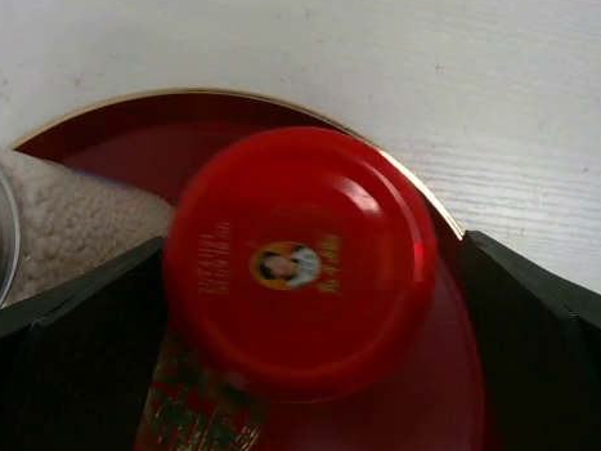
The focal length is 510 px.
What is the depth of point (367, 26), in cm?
27.4
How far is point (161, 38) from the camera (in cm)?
27.4
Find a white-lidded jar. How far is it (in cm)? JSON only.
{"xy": [13, 222], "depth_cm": 11.7}
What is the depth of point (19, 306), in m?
0.09
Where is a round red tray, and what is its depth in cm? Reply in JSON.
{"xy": [411, 431], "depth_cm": 24.3}
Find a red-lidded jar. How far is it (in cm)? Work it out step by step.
Location: (301, 254)
Edge pixels: (256, 395), (343, 135)
Size in the image = sqrt((343 - 256)^2 + (395 - 135)^2) = 274 px
Real size ≈ 6.6 cm
Depth = focal length * real size / size in the image = 510 * 6.6 / 274 = 12.3 cm
